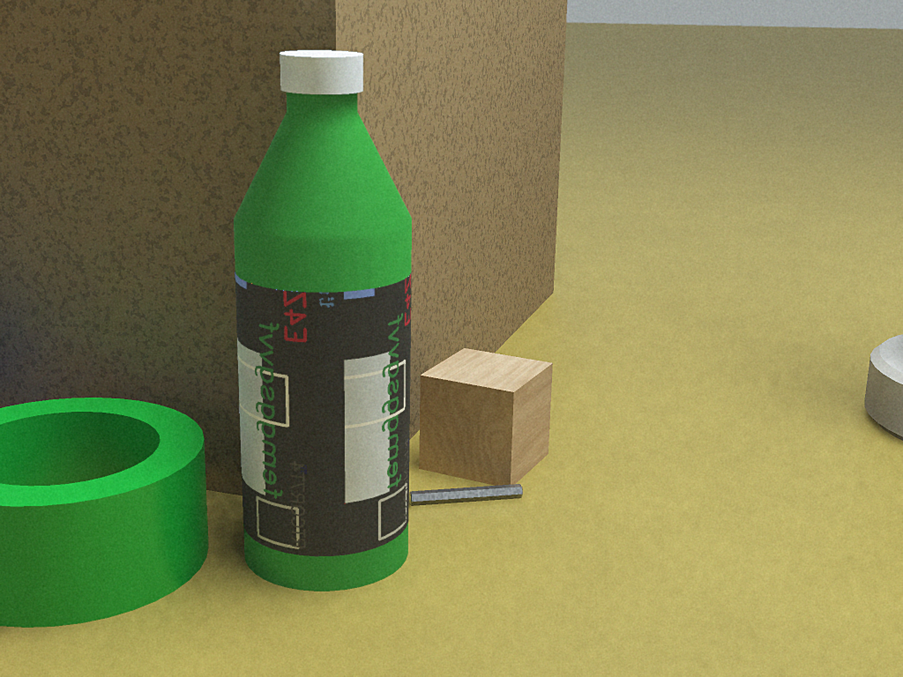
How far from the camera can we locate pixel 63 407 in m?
0.517

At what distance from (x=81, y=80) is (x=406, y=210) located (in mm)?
165

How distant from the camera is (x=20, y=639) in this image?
0.431 meters

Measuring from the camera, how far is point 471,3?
2.076ft

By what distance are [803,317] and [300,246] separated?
0.517 meters

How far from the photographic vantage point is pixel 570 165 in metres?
1.466

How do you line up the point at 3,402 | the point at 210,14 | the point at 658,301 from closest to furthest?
1. the point at 210,14
2. the point at 3,402
3. the point at 658,301

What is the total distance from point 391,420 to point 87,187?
0.592 feet

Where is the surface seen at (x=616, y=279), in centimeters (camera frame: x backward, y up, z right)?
(-93.9, 4.5, 12.8)

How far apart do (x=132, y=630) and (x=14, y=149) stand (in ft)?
0.744

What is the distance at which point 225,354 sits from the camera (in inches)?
20.91

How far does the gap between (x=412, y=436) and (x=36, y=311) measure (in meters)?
0.192

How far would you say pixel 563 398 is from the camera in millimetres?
681

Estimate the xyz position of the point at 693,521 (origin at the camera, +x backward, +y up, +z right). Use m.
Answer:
(-0.534, -0.081, 0.107)

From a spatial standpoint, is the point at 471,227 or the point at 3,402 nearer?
the point at 3,402

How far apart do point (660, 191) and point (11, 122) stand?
0.883 m

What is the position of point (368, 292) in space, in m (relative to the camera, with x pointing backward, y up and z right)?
(-0.438, 0.017, -0.030)

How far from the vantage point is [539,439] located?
23.15 inches

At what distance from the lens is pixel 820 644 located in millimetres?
438

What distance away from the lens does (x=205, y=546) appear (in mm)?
490

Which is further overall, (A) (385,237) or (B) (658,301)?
(B) (658,301)

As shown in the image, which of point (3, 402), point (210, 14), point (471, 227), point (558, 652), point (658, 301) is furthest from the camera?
point (658, 301)
